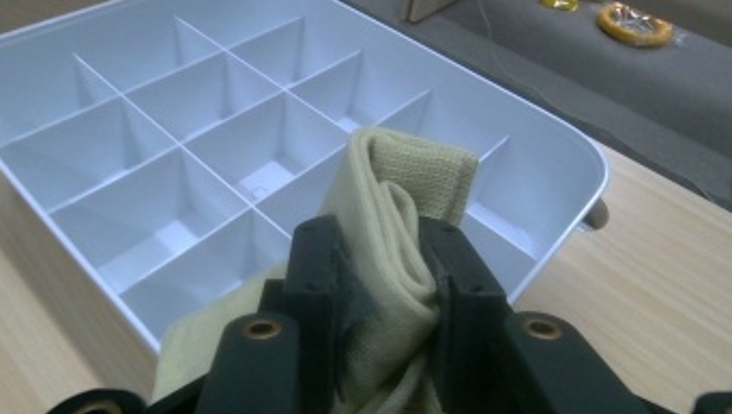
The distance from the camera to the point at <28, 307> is 9.4 in.
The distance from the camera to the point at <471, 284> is 3.0 in.
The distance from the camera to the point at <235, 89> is 12.9 in.
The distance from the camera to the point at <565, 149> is 10.8 in.
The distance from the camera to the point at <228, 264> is 9.7 in.
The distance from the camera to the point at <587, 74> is 69.1 in.
